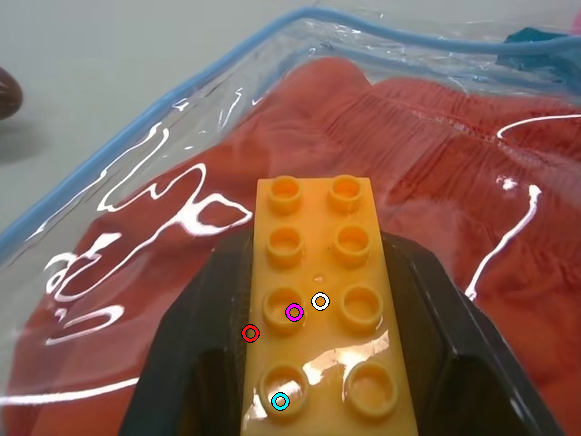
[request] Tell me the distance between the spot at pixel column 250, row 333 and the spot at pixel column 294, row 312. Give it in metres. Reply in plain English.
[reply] Best guess: 0.010 meters.
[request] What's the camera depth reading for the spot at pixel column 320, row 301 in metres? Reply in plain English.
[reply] Estimated at 0.079 meters.
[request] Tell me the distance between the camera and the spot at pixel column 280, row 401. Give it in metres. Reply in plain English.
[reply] It's 0.066 meters away.
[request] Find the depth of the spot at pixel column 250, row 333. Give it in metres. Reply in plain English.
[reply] I'd estimate 0.074 meters.
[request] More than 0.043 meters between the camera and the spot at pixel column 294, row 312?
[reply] Yes.
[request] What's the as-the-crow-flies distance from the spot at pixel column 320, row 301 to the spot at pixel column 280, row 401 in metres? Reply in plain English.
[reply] About 0.022 meters apart.
